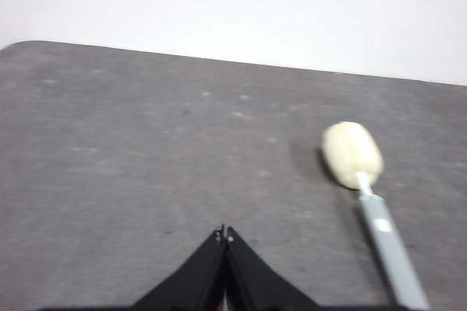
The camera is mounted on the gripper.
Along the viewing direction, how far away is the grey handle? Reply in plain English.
Approximately 0.278 meters.
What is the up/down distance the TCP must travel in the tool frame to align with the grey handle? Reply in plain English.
Should be 0.099 meters down.
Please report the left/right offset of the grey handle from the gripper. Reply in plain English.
Just about 0.137 meters to the right.
